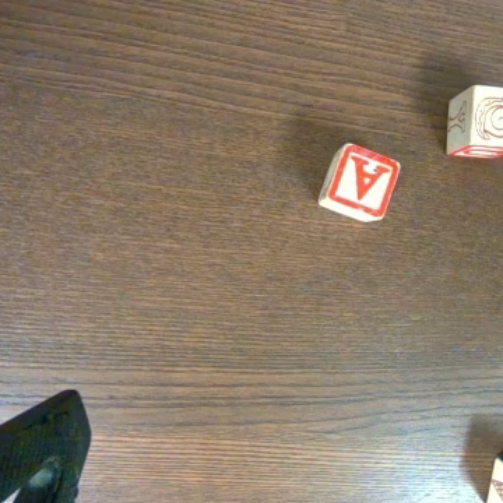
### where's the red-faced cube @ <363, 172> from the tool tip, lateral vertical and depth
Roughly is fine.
0.03 metres right, 0.01 metres up, 0.15 metres forward

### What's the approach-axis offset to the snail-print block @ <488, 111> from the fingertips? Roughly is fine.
0.17 metres

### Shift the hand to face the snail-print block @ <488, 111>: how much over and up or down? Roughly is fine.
0.09 metres right, 0.04 metres up

